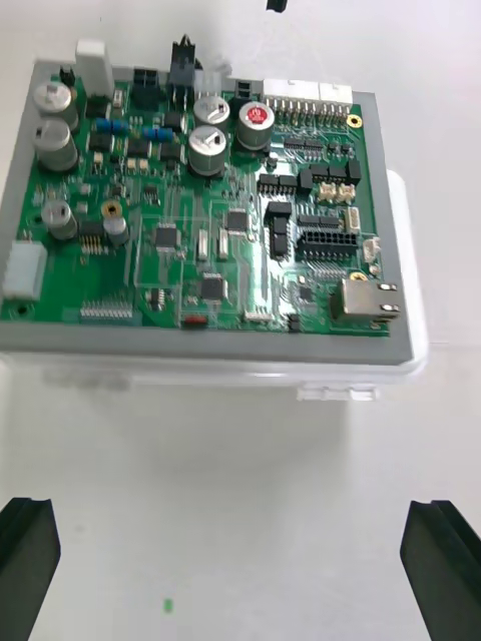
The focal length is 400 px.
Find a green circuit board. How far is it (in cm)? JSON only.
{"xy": [80, 278], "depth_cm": 17.3}
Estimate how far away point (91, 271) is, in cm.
17.5
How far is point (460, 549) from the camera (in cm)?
8.0
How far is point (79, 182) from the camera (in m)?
0.186
